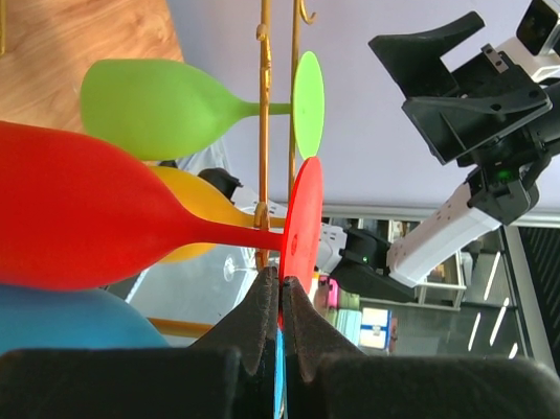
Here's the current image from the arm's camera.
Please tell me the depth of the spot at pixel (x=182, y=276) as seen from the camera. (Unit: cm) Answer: 81.1 cm
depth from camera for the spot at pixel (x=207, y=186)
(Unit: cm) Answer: 32.5 cm
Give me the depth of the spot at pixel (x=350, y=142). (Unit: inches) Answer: 34.9 in
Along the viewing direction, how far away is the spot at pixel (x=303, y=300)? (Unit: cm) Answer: 10.6 cm
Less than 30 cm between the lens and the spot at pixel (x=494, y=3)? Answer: no
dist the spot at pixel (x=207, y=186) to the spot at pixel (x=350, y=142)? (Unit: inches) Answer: 24.1 in
